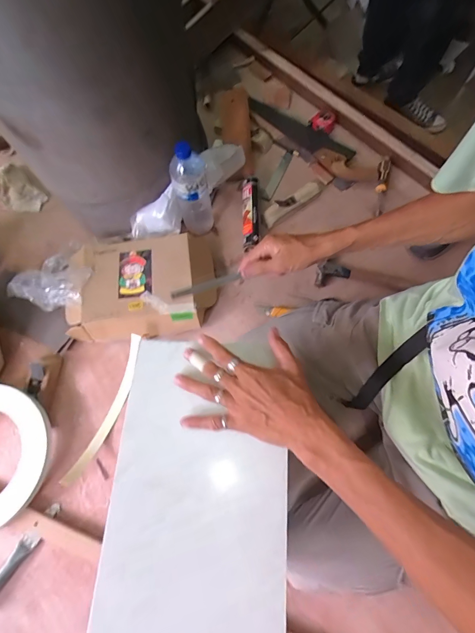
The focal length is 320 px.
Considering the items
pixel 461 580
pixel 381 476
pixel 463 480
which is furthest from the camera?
pixel 463 480

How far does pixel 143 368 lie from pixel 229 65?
46.70 inches

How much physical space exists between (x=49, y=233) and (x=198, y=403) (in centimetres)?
80.2

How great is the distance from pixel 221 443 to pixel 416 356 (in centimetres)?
28.8

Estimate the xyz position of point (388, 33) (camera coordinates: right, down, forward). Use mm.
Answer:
(656, -1224, 1389)

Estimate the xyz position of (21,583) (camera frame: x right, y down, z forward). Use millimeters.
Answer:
(-429, 532, 638)

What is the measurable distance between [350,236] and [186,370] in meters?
0.296

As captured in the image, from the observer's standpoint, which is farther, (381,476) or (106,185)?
(106,185)

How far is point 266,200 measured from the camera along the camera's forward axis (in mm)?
921

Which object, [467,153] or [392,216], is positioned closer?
[467,153]

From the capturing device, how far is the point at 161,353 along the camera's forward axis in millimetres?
424

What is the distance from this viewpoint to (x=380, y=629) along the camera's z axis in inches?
24.09

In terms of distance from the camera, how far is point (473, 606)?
9.25 inches

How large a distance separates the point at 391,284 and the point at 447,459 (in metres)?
0.508

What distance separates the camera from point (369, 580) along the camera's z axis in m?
0.474

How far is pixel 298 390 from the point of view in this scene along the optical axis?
36.3cm

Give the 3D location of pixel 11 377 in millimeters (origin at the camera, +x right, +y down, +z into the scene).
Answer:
(-539, 145, 763)

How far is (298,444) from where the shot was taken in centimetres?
34.0

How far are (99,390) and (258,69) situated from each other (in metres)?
1.152

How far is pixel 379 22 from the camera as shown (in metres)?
1.343

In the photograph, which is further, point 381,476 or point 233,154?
point 233,154

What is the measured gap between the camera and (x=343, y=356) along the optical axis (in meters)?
0.543

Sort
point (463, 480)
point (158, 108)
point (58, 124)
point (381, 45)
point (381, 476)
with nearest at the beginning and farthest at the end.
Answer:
point (381, 476), point (463, 480), point (58, 124), point (158, 108), point (381, 45)
